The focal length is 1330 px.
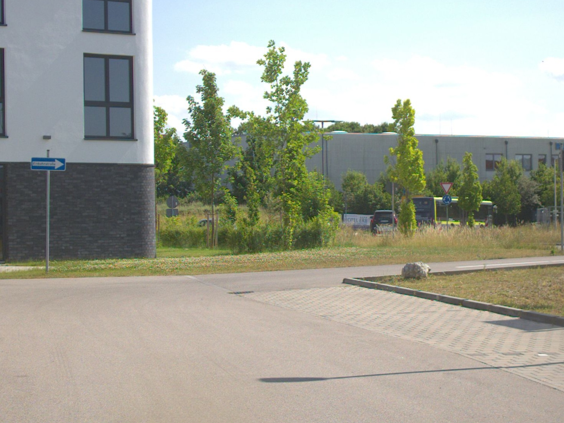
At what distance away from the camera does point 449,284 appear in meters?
25.9

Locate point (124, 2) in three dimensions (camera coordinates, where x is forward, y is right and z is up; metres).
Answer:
(40.06, -4.77, 6.28)

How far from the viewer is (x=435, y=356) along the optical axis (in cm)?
1415

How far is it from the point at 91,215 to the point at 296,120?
26.4 feet

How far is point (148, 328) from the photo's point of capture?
17.5 metres

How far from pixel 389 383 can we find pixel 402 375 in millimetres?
629

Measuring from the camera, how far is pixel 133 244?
1567 inches

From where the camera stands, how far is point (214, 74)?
50.0 meters

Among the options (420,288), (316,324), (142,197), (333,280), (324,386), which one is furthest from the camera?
(142,197)

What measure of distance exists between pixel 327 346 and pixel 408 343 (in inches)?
43.6

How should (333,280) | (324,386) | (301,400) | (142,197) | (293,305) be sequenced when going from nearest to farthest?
(301,400) → (324,386) → (293,305) → (333,280) → (142,197)

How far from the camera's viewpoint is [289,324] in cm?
1831

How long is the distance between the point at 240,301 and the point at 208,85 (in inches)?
1085

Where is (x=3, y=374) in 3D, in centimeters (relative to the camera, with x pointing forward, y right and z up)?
(1212, -255, -148)

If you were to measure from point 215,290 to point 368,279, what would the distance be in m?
3.07

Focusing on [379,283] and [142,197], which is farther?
[142,197]

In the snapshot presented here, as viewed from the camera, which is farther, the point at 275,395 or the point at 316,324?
the point at 316,324

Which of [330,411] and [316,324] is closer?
[330,411]

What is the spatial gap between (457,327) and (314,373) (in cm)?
607

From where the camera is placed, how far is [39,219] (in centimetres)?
3822

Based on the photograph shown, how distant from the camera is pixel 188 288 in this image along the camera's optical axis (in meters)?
26.7

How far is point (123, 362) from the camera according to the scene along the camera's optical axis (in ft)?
43.5

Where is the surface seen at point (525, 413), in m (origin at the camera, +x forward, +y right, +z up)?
(10.07, 1.84, -1.52)
